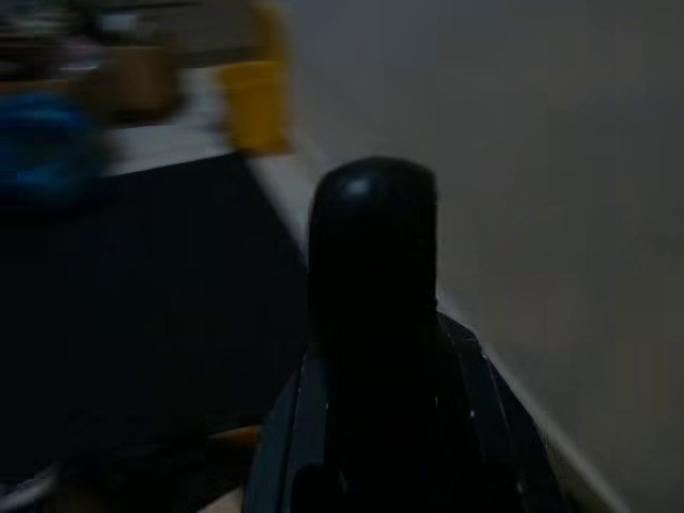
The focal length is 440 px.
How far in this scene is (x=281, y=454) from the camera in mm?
65

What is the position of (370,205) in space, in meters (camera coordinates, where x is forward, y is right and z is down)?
(0.064, 0.004, -0.007)

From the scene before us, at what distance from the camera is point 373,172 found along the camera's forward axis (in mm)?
66

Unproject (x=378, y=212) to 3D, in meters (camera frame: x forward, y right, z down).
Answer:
(0.064, 0.005, -0.006)

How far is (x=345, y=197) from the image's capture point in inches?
2.56

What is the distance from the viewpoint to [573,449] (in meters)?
0.727

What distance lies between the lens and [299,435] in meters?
0.067

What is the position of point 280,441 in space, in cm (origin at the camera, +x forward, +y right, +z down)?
(6.7, -1.0, 2.9)

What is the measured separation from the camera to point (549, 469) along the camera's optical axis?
0.065m

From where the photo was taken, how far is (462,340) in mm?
83

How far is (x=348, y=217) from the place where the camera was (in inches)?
2.54

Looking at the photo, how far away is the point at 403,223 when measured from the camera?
0.064 meters
